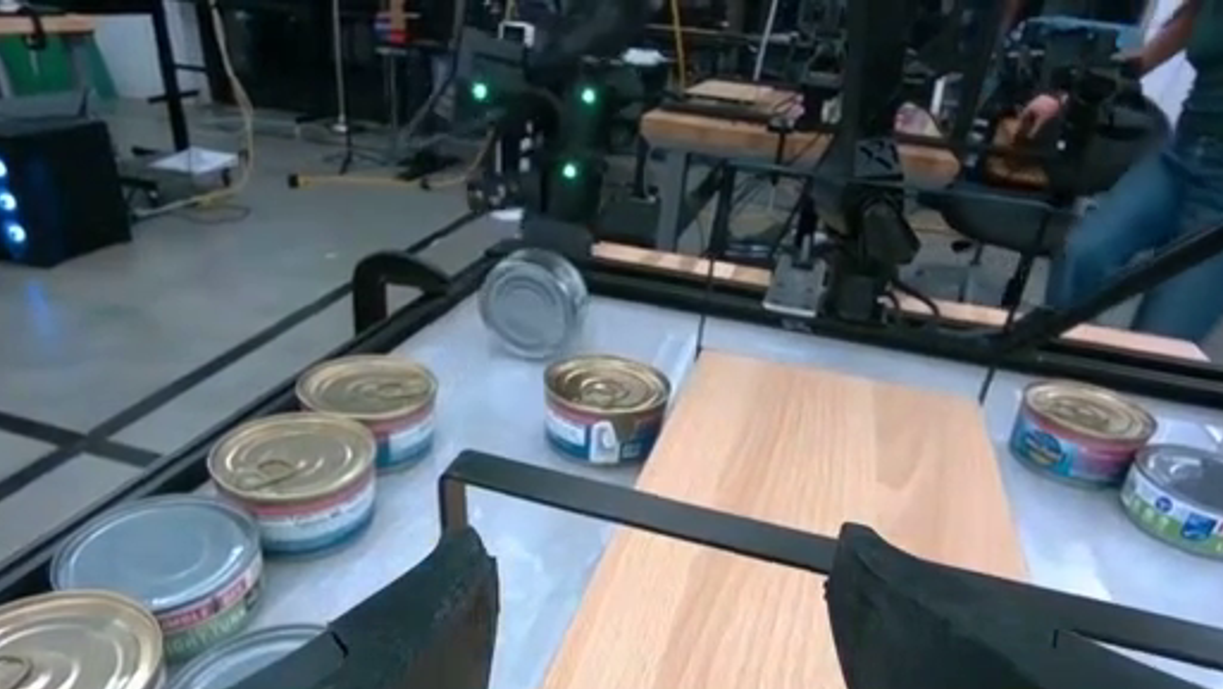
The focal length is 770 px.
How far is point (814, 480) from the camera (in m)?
0.447
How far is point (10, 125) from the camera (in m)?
3.401
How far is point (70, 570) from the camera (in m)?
0.348
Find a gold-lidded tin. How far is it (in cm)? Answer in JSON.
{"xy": [53, 656], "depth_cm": 29.7}
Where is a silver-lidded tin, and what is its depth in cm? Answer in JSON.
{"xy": [530, 299], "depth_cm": 65.2}
